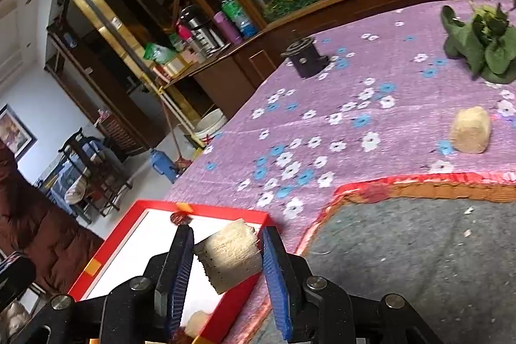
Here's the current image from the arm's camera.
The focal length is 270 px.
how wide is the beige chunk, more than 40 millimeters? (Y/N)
N
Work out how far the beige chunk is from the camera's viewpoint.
116 millimeters, roughly.
